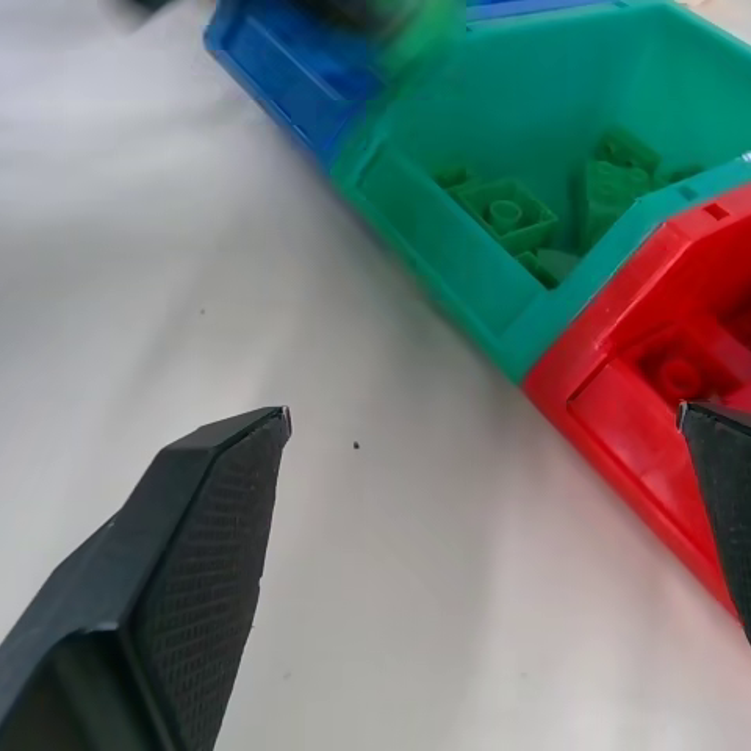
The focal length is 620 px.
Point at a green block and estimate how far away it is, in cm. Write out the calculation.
Pixel: (506, 210)
Edges: (483, 185), (542, 244)
Size in the image = √((542 - 483)² + (244 - 185)²) = 83 px
Actual size ≈ 3.2 cm
Distance = focal length × actual size / size in the image = 620 × 3.2 / 83 = 23.9 cm
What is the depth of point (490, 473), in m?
0.20
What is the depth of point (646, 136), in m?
0.30
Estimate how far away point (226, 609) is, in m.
0.07
